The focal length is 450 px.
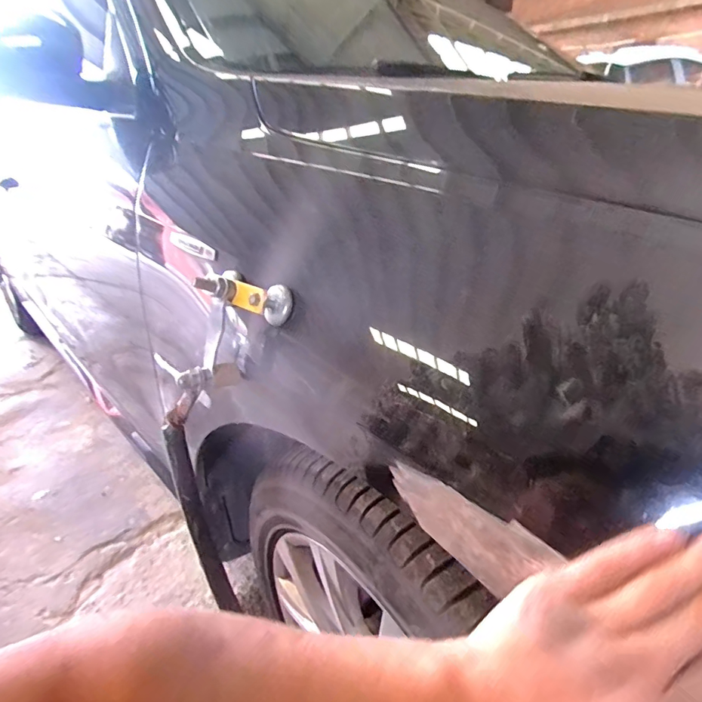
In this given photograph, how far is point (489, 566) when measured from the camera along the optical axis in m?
0.271

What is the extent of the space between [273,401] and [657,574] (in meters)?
0.314

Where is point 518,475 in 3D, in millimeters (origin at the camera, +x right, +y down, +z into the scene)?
(93, 69, 252)

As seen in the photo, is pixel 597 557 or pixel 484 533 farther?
pixel 484 533

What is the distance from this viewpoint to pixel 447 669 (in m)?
0.229

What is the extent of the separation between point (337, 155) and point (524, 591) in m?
0.373

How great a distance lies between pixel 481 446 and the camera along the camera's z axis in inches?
10.38

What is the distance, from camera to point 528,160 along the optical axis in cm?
41.0

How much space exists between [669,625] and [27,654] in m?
0.328

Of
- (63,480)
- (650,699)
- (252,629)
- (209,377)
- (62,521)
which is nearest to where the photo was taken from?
(650,699)

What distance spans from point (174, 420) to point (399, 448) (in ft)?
0.727

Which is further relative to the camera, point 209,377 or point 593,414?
point 209,377

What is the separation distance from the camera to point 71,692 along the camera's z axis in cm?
24.6

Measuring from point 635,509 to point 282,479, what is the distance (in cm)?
38.9

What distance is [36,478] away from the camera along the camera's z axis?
140.0 centimetres

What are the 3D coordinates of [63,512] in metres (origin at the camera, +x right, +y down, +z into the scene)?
(-0.794, 0.445, 1.255)

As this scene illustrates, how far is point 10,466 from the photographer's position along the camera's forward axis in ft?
4.748

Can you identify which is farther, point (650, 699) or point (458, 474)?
point (458, 474)

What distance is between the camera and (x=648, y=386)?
228mm

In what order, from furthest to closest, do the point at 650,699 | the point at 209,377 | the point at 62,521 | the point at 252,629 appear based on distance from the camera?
the point at 62,521
the point at 209,377
the point at 252,629
the point at 650,699

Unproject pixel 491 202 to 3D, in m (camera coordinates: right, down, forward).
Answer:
(0.133, -0.141, 0.432)

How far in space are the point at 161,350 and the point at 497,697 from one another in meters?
0.548

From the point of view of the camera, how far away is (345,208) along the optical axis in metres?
0.428
